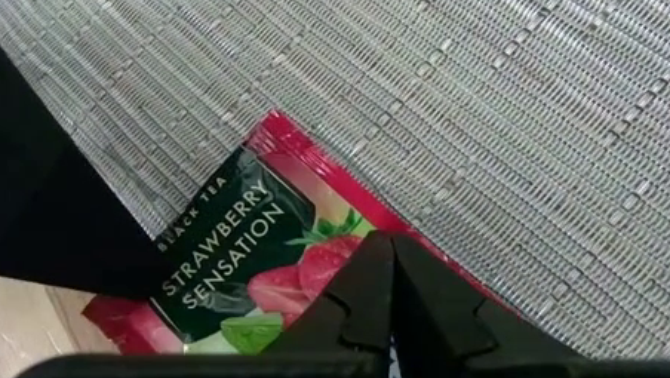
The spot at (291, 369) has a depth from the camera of 0.035 m.
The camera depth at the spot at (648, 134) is 0.103 m.
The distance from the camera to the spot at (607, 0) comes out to 0.109 m.
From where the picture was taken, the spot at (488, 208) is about 0.109 m away.
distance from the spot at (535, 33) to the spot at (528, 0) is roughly 0.009 m
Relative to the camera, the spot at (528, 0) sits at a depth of 0.113 m.
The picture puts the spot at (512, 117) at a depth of 0.111 m.
